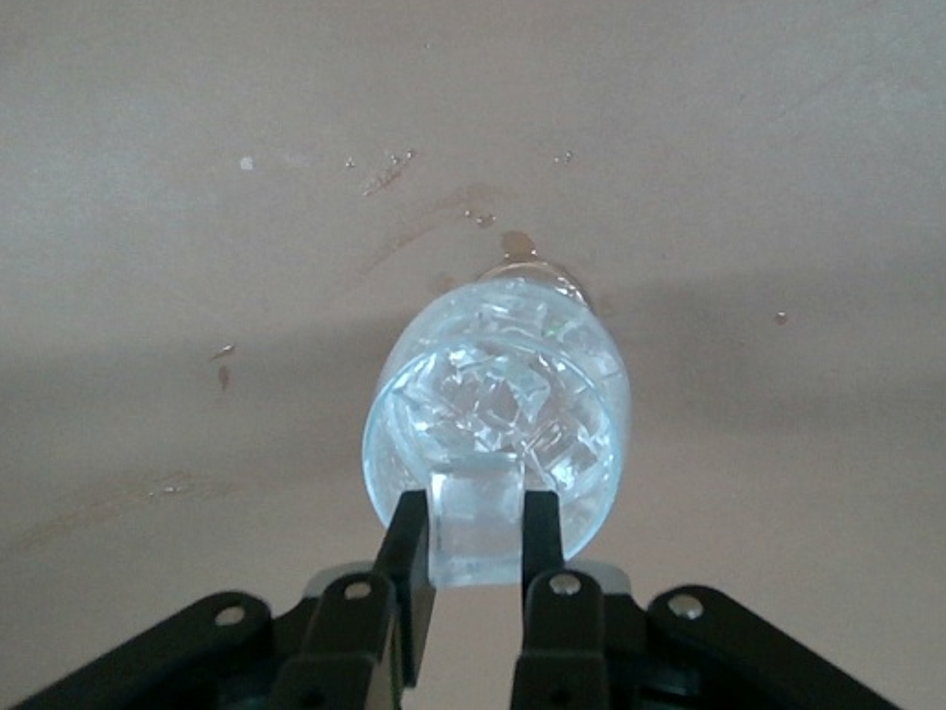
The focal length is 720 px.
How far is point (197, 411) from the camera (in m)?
0.382
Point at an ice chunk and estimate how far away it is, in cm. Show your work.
Location: (477, 517)
Edges: (473, 455), (477, 585)
Apparent size = √((477 − 473)² + (585 − 455)²) = 130 px
Real size ≈ 2.7 cm
Depth = focal length × real size / apparent size = 720 × 2.7 / 130 = 15.0 cm
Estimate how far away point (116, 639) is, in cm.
39.8
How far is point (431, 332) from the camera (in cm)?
18.4
